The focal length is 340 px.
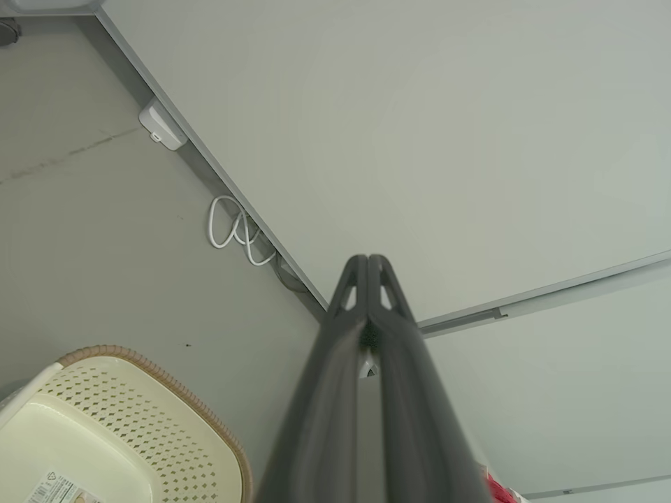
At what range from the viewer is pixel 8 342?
43.0cm

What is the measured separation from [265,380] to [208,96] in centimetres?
58.9

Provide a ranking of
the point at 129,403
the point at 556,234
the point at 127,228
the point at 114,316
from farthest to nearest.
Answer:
the point at 556,234, the point at 127,228, the point at 114,316, the point at 129,403

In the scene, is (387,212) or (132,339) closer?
(132,339)

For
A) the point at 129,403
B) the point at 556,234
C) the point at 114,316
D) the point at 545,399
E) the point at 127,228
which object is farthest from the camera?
the point at 545,399

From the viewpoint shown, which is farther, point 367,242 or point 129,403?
point 367,242

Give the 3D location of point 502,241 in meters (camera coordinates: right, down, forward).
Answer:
(0.378, -0.022, 0.732)

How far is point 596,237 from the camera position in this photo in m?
0.685

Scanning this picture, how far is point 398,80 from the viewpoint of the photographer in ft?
1.923

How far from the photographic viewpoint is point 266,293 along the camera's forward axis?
865mm

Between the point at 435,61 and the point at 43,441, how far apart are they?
0.753 metres

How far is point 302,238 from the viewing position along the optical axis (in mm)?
826

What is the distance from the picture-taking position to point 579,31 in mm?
485

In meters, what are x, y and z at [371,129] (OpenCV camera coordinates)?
(0.070, -0.235, 0.645)

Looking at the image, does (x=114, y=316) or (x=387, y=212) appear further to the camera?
(x=387, y=212)

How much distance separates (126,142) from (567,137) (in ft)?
2.700

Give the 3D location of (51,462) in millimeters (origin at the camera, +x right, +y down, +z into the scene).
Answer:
(-323, 241, 413)

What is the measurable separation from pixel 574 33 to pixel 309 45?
0.440 metres

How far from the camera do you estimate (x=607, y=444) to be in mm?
1084

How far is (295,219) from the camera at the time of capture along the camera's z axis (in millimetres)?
798

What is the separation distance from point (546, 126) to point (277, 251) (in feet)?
2.282

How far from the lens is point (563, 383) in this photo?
0.956 meters

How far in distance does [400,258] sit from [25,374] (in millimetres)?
656
